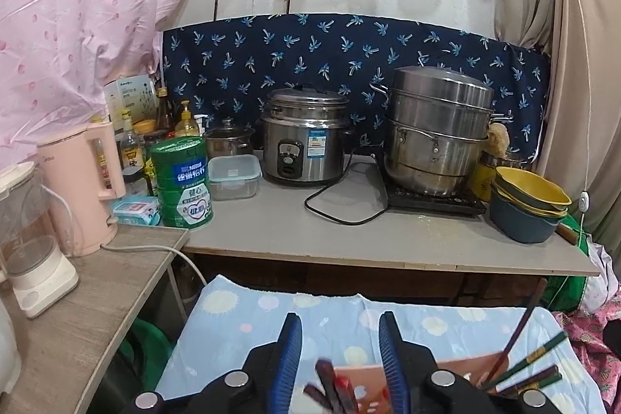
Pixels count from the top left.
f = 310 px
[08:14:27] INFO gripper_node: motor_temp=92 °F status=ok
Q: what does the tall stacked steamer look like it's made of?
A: it looks like it's made of shiny stainless steel.
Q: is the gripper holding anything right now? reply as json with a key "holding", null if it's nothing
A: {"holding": null}
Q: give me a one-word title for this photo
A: kitchen
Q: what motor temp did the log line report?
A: 92 °F
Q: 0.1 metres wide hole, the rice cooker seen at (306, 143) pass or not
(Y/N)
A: N
